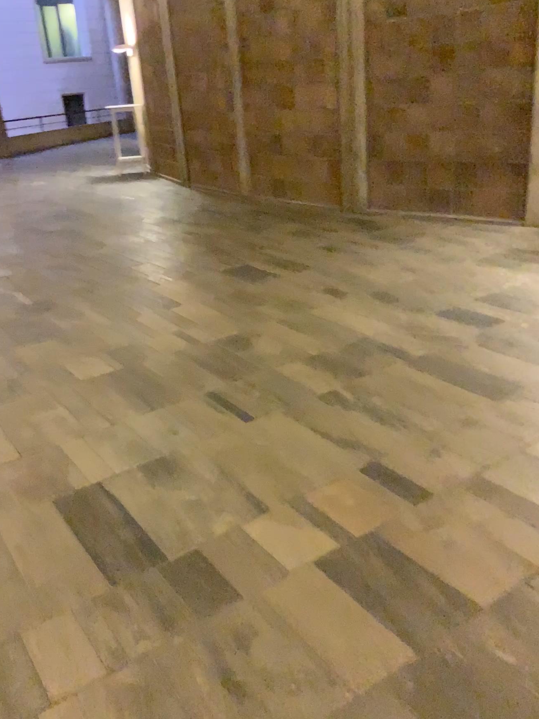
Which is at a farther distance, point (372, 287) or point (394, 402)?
point (372, 287)

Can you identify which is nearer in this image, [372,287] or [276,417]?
[276,417]

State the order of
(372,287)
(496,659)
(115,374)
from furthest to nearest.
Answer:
1. (372,287)
2. (115,374)
3. (496,659)

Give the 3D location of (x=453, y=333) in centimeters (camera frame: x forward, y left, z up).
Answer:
(373, -104, 14)

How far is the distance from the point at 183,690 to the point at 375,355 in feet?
7.17

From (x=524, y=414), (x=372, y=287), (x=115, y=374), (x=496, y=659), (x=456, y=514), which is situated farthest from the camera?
(x=372, y=287)

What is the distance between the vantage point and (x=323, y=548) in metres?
2.12

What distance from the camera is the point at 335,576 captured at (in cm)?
200

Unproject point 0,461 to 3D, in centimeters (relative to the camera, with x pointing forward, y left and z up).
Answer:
(277, 113, -43)

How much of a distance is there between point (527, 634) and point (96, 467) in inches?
66.3

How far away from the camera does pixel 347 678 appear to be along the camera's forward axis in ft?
5.46

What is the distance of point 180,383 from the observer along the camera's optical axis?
3376mm

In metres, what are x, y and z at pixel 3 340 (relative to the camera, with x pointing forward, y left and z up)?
(4.17, 1.69, 0.12)

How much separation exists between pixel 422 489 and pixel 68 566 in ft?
4.07

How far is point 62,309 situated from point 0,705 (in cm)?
332

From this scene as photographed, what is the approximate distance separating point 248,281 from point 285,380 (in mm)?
1734

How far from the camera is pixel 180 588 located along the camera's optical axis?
2.00 m

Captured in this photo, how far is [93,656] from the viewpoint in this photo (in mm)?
1785

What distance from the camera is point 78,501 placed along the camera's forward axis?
2460mm

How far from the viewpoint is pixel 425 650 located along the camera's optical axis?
5.65ft

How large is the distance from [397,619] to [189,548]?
2.34 ft

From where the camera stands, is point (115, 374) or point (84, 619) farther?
point (115, 374)

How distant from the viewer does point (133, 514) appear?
7.77 ft
